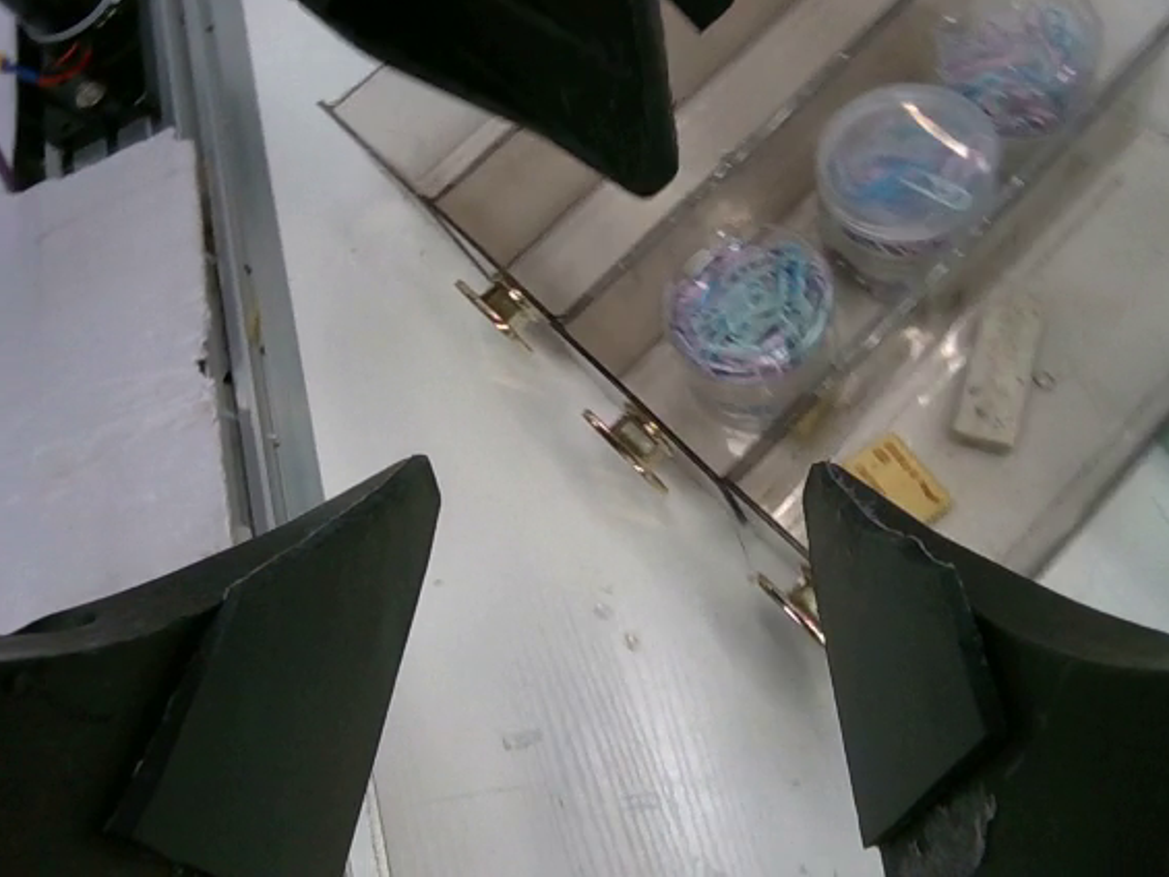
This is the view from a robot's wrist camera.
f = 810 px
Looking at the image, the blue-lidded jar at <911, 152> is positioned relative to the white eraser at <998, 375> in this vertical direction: up.
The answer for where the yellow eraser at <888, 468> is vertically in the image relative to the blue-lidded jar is down.
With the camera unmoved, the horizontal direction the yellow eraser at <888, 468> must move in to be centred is left.
